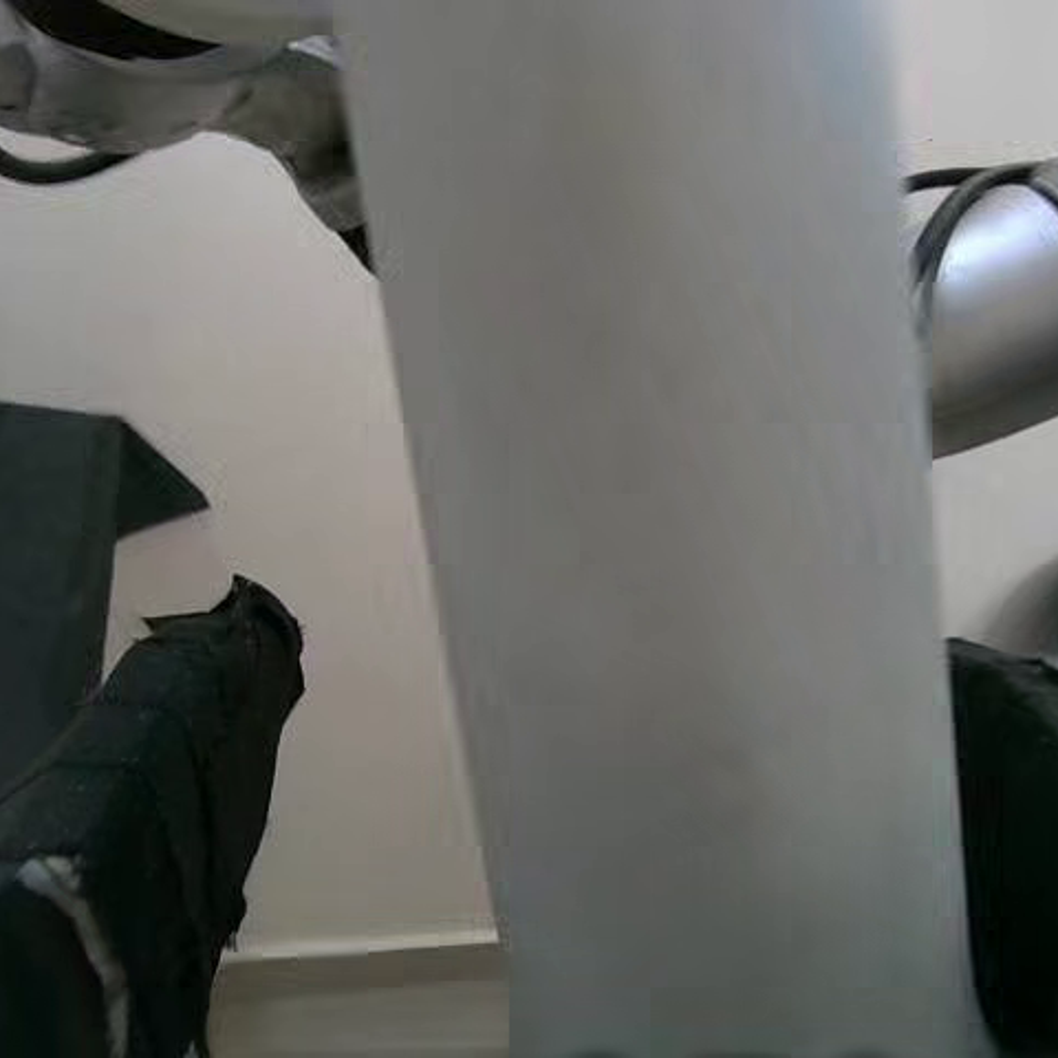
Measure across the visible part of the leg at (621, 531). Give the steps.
Real size ≈ 3.9 cm
Endpoints: (428, 552), (928, 500)
Size in pixels = √((928 − 428)² + (552 − 500)²) = 503 px
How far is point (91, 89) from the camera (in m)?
0.20
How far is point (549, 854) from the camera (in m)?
0.07
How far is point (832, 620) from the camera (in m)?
0.06
